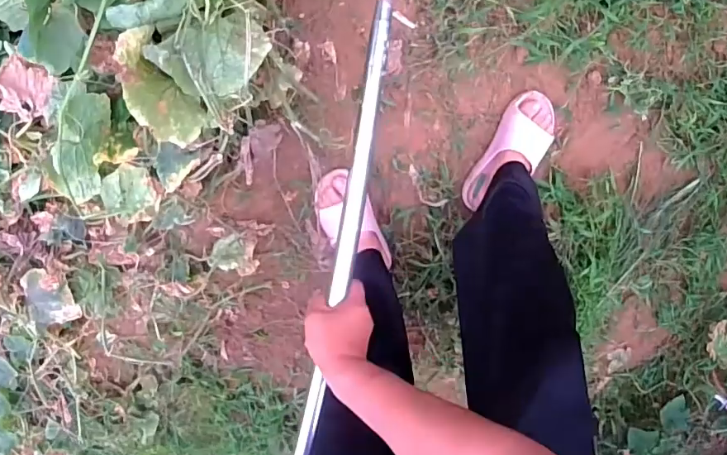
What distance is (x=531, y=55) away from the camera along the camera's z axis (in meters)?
0.82

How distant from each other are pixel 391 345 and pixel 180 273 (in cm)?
41.6

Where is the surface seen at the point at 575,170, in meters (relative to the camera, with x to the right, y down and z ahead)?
(0.439, -0.111, 0.977)

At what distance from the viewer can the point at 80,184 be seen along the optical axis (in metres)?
0.72

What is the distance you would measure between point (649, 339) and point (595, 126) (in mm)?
684

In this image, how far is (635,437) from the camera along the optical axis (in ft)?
4.06

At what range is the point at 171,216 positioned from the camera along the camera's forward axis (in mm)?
774

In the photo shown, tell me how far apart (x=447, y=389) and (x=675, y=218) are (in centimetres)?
69.5

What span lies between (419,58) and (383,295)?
405 mm

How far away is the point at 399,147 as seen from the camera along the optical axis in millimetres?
936

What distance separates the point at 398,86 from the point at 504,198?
0.26 metres

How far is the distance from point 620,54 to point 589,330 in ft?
1.85

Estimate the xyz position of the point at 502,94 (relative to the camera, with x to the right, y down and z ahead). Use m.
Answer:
(0.263, -0.239, 0.893)

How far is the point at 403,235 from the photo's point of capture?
99.3 cm

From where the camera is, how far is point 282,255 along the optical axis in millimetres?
1013

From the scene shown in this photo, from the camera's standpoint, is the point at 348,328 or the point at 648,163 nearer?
the point at 348,328

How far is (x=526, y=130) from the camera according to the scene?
878 mm

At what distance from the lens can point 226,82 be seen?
0.58m

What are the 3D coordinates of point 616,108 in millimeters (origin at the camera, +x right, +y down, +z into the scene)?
(520, -229, 917)

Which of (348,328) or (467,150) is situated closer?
(348,328)
